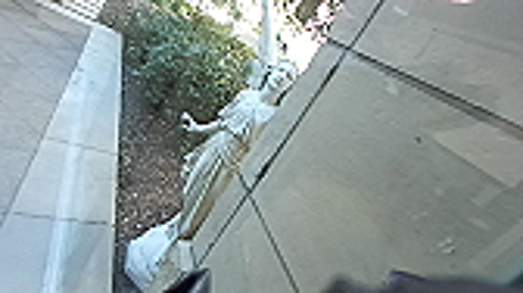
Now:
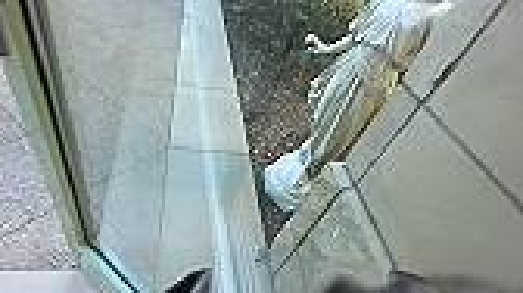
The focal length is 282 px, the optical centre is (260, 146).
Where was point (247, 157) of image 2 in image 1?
[112, 228]
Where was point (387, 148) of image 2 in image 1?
[222, 231]
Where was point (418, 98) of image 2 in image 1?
[247, 188]
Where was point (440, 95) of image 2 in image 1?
[261, 187]
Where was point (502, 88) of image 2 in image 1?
[295, 189]
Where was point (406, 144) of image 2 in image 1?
[235, 230]
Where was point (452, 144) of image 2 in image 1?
[264, 234]
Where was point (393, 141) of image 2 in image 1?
[228, 226]
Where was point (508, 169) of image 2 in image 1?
[294, 261]
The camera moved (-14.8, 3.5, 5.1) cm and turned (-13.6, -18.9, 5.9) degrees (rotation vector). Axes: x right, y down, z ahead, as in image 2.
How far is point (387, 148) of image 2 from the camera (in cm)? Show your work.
Same point in image 1: (222, 231)
Lens distortion: small
Corrected for the turn = (222, 231) rotated by (13.6, 18.9, -5.9) degrees = (321, 160)
Disparity in x = 321 − 387 = -66 px
Pixels from centre = 321 − 260 = 61 px
Depth = (focal length × move right − pixels from centre × move ahead) / disparity = (282 × (-14.8) − 61 × 5.1) / (-66) = (-4173.6 − 311.1) / (-66) = -4484.7 / (-66) = 68.0 cm
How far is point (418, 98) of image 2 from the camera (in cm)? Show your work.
Same point in image 1: (247, 188)
Lens distortion: small
Corrected for the turn = (247, 188) rotated by (13.6, 18.9, -5.9) degrees = (343, 117)
Disparity in x = 343 − 418 = -75 px
Pixels from centre = 343 − 260 = 83 px
Depth = (focal length × move right − pixels from centre × move ahead) / disparity = (282 × (-14.8) − 83 × 5.1) / (-75) = (-4173.6 − 423.3) / (-75) = -4596.9 / (-75) = 61.3 cm
